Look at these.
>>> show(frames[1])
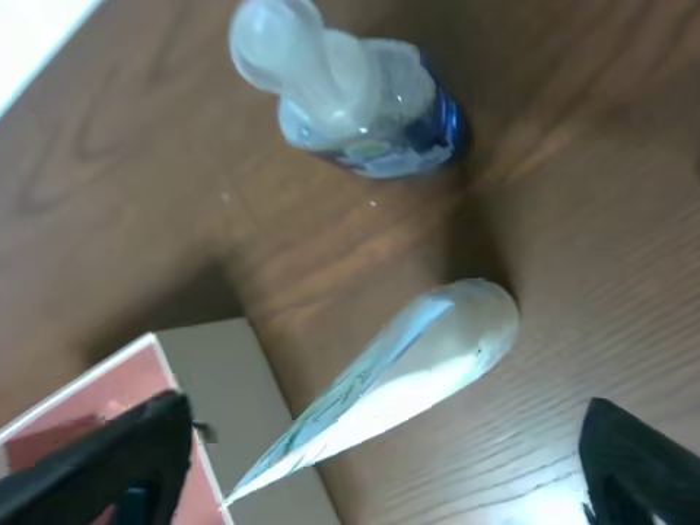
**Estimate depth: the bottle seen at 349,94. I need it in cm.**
19.1

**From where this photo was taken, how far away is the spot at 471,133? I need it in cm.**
29.6

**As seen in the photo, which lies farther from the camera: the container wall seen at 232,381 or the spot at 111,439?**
container wall seen at 232,381

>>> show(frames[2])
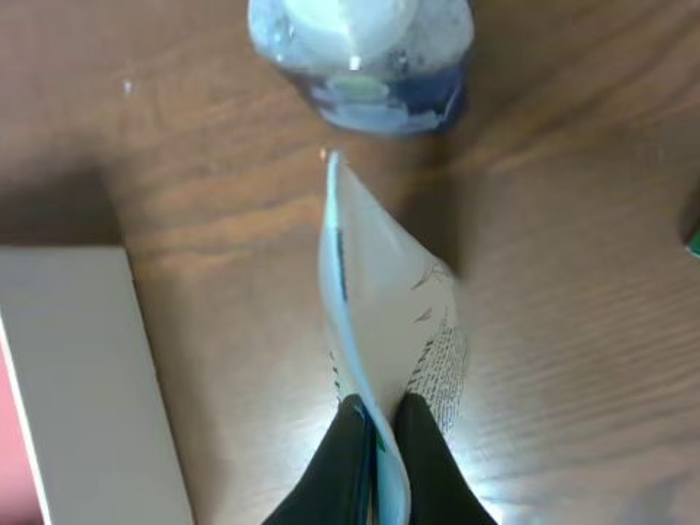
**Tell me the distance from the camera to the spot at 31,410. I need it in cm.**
19.8

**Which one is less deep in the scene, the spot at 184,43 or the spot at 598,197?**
spot at 598,197

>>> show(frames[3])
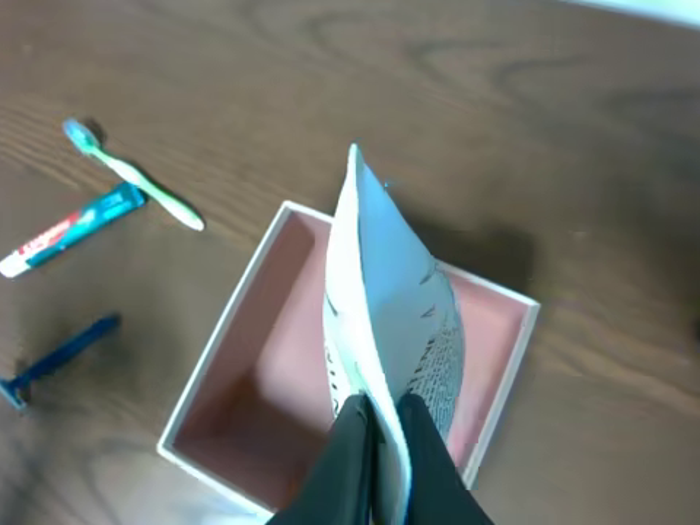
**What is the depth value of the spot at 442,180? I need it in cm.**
42.6

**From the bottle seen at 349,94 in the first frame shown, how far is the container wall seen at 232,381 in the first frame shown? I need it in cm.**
20.5

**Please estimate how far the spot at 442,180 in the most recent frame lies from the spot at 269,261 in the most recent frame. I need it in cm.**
17.8

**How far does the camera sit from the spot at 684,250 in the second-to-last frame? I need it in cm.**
23.3

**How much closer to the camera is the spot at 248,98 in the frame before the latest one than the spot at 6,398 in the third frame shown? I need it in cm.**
17.8

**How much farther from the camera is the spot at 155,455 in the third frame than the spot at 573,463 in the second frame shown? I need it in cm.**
16.5

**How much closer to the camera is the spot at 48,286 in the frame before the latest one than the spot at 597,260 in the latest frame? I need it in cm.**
15.9

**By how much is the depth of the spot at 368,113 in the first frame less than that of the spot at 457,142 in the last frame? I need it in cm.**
23.0

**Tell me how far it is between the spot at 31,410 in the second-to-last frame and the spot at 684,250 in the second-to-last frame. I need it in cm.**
31.1

